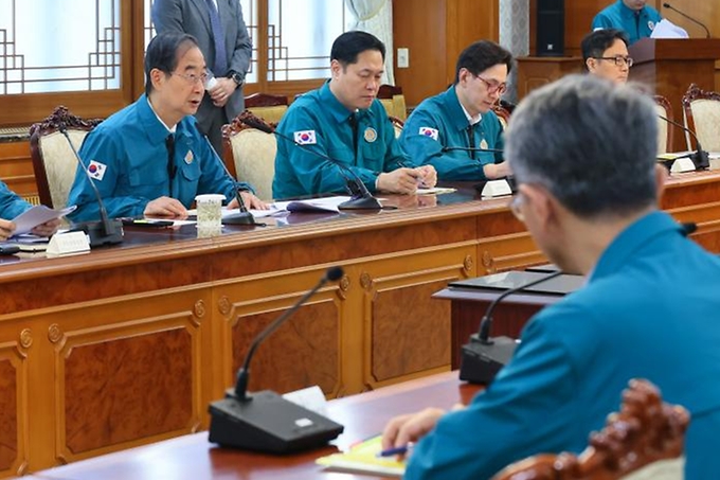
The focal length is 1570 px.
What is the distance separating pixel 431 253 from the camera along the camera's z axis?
14.8 ft

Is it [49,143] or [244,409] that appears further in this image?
[49,143]

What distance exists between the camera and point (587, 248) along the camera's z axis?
1.75 metres

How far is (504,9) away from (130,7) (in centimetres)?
272

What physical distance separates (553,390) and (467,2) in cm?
755

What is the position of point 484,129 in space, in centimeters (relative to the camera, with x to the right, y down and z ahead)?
(46, -41, 583)

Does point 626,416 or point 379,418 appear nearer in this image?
point 626,416

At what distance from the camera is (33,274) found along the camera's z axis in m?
3.48

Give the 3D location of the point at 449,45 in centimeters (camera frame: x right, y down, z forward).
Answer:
(50, -110, 885)

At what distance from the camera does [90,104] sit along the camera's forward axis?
291 inches

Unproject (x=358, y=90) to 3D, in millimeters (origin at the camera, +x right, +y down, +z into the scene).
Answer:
(-5, -509, 5358)

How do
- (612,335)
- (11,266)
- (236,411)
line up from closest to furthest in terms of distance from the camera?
(612,335)
(236,411)
(11,266)

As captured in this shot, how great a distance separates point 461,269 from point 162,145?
0.98m

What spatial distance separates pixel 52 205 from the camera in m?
4.80

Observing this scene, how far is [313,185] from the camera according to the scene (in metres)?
5.21

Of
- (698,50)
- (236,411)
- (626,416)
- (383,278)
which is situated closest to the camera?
(626,416)

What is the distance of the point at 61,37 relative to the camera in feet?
23.7

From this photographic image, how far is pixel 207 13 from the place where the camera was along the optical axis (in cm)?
670

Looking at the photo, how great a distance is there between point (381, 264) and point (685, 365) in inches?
106

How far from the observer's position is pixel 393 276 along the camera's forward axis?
438cm

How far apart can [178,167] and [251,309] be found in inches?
36.3

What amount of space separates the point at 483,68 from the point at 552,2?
3.81m
